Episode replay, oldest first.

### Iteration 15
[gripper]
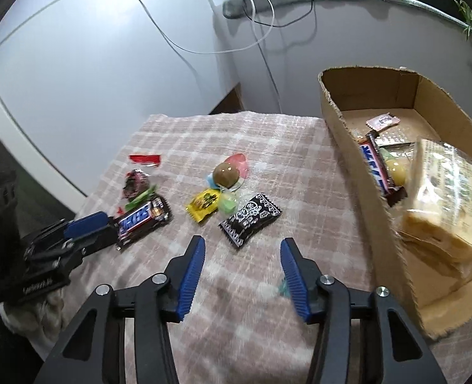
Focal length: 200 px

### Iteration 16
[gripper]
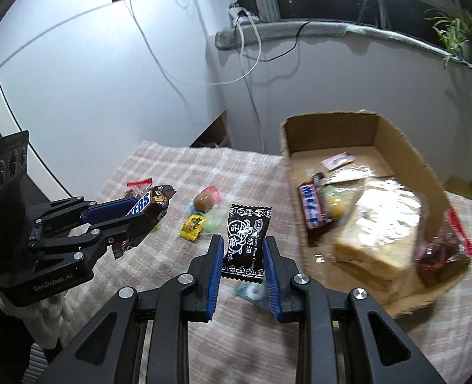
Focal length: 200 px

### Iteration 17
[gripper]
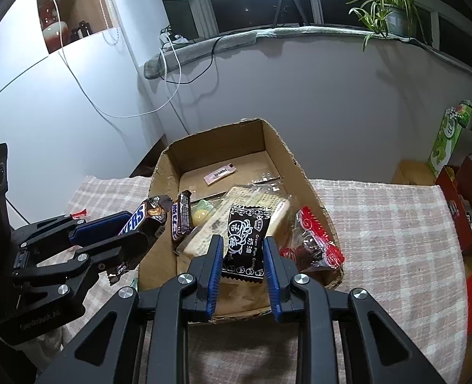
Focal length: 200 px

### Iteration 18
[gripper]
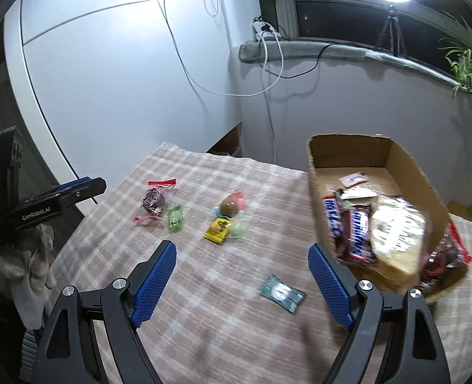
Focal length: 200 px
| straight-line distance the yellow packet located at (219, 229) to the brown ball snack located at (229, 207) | 3cm. |
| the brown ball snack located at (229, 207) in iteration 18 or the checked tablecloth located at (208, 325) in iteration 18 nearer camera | The checked tablecloth. |
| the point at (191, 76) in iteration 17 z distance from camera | 56cm. |
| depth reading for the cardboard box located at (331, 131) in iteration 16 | 26cm. |
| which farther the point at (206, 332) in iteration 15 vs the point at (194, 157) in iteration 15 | The point at (194, 157) in iteration 15. |
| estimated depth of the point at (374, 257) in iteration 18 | 13cm. |
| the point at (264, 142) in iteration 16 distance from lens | 79cm. |
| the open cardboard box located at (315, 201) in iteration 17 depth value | 17cm. |
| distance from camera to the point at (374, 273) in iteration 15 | 11cm. |
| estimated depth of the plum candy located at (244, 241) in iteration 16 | 12cm. |
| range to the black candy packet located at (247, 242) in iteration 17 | 12cm. |
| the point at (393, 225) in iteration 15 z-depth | 7cm. |
